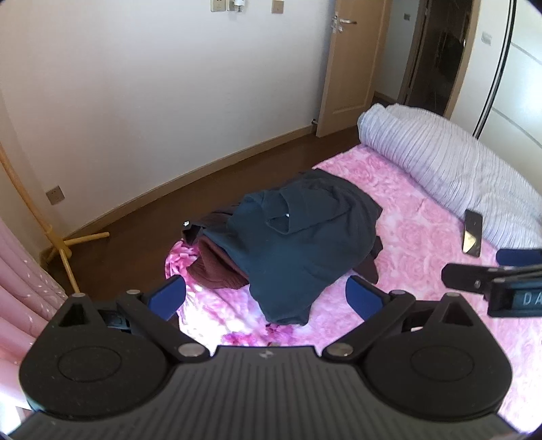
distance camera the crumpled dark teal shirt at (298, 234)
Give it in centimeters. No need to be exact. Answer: about 49 cm
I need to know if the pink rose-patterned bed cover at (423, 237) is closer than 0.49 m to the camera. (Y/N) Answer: N
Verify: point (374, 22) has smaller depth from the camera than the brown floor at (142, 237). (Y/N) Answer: N
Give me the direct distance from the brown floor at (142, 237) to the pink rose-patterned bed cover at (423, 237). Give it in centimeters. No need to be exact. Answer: about 126 cm
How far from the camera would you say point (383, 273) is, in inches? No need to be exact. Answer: about 21 in
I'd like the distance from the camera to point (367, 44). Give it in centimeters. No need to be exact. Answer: about 169 cm
